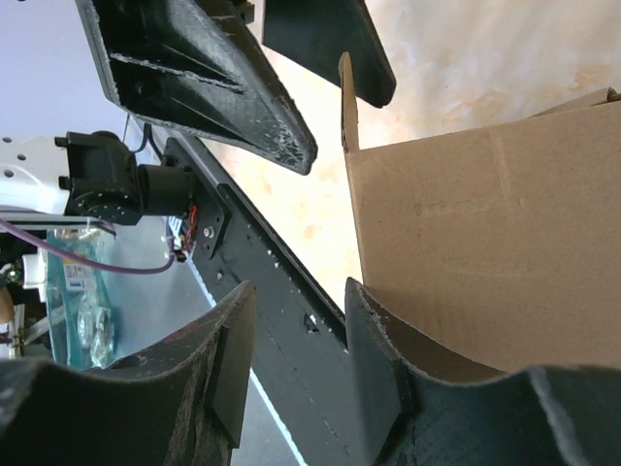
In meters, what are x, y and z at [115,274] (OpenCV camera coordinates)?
(-0.394, 0.077, 0.766)

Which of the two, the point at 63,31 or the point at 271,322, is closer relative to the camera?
the point at 271,322

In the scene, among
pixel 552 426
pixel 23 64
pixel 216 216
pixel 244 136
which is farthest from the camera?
pixel 23 64

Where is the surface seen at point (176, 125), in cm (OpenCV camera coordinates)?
(-5.3, -4.4, 15.0)

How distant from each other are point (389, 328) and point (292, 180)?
10.40 inches

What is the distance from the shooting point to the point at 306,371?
331 mm

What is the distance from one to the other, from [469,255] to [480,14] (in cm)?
16.9

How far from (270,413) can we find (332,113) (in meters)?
0.28

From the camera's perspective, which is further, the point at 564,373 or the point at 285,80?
the point at 285,80

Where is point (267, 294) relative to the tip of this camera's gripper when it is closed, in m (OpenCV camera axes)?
(-0.039, 0.037, 0.225)

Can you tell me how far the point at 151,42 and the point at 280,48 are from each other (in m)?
0.07

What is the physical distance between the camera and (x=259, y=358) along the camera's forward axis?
0.38 meters

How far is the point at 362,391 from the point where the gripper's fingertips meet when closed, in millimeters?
53

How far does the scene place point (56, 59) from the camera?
1.906ft

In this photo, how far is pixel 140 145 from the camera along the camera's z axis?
25.23 inches

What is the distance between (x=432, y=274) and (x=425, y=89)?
16.1 centimetres

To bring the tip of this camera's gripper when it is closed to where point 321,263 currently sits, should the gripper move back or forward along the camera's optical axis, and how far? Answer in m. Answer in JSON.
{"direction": "forward", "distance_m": 0.173}

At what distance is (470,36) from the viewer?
0.22 metres

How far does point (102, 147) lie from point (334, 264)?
278mm

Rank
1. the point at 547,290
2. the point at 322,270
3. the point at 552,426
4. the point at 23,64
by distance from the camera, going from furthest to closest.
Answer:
the point at 23,64, the point at 322,270, the point at 547,290, the point at 552,426

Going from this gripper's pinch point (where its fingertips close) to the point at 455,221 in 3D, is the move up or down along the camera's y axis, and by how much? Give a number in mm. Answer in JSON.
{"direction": "up", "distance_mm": 25}

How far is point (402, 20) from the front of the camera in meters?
0.26

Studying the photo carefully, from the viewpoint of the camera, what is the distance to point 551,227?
118mm

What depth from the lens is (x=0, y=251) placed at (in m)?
1.22

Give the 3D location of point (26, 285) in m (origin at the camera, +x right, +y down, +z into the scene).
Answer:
(-0.923, 0.162, 1.222)

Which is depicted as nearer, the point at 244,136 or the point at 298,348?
the point at 244,136

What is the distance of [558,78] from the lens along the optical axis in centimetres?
18.8
